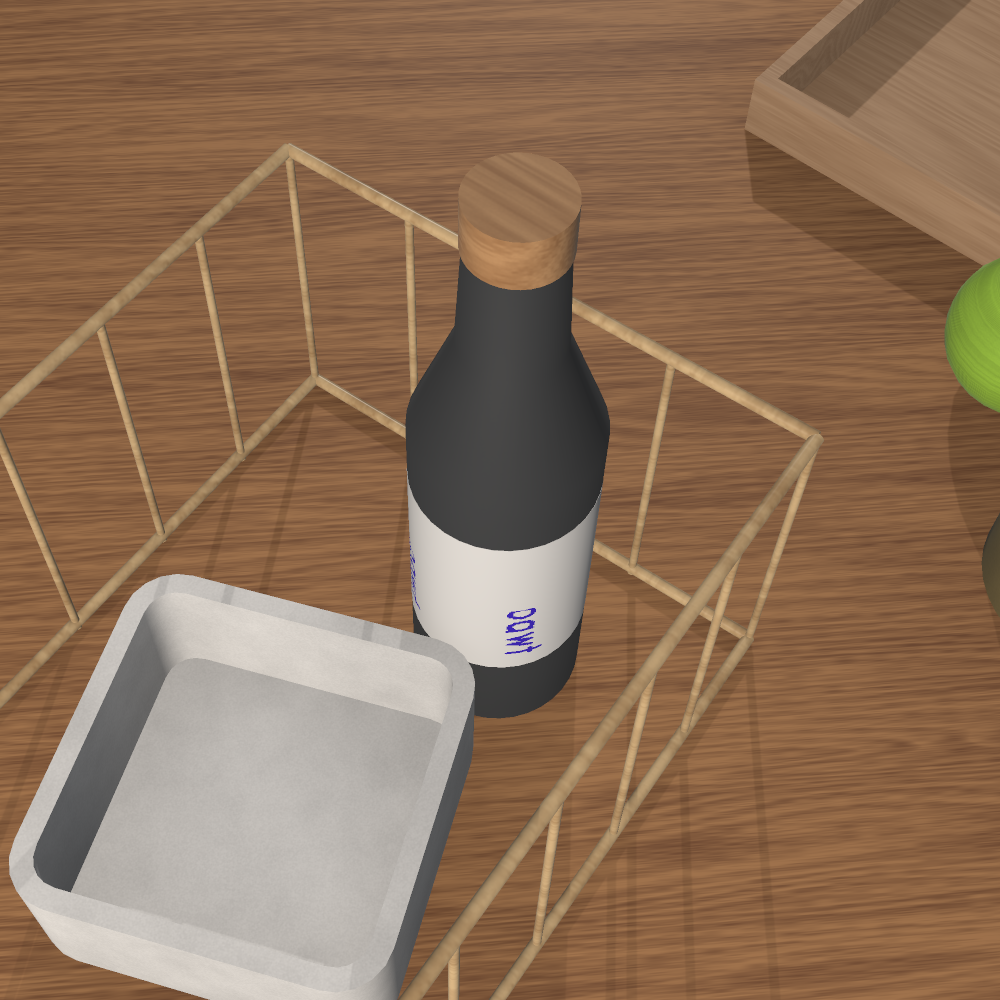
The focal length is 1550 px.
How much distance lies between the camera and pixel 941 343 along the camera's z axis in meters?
0.652

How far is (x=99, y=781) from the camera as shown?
0.511m

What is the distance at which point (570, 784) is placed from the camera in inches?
15.68

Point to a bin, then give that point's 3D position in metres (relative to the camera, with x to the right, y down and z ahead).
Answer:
[250,798], at (-0.085, 0.102, 0.529)

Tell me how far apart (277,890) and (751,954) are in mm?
158

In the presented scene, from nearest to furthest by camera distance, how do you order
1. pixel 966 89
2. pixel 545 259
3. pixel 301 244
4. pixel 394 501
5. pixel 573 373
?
pixel 545 259, pixel 573 373, pixel 301 244, pixel 394 501, pixel 966 89

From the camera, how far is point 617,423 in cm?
62.4

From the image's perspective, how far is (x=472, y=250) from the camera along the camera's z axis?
1.234 ft

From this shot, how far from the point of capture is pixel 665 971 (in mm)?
504

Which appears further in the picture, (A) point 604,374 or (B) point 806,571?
(A) point 604,374

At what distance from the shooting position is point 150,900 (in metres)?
0.509

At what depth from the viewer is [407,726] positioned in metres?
0.546

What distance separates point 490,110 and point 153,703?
33.0 cm

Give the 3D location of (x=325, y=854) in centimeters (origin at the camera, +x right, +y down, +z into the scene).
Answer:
(-5.9, 11.9, 51.9)

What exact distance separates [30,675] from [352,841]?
0.132 meters

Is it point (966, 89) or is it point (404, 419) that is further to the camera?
point (966, 89)

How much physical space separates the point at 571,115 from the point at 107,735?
37.1 centimetres

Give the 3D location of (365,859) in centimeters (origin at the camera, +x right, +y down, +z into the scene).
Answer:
(-4.5, 12.1, 51.9)
